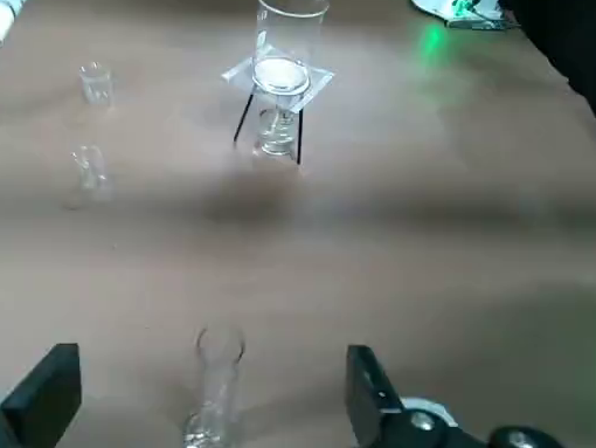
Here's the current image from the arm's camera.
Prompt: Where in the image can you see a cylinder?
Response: x=215, y=408

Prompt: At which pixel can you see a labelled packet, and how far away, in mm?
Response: no labelled packet visible

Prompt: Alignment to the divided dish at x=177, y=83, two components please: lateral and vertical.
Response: can't see any divided dish

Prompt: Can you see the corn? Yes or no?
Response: no

